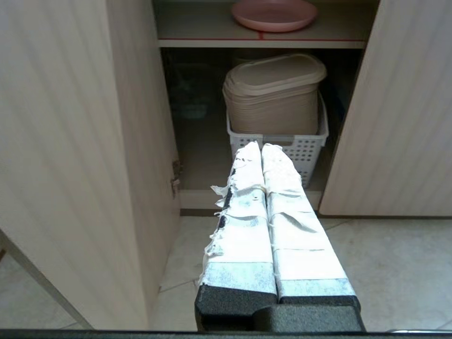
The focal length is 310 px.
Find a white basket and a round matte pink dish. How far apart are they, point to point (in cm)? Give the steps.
White basket: pixel (302, 146), depth ≈ 78.0 cm
Round matte pink dish: pixel (273, 19), depth ≈ 71.5 cm
Gap in the image plane ≈ 30.5 cm
Depth gap = 78.0 − 71.5 = 6.5 cm
Distance = √(gap in the image plane² + depth gap²) = √(30.5² + 6.5²) = 31.2 cm
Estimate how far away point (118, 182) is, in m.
0.466
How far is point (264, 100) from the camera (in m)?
0.707
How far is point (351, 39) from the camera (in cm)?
63.9
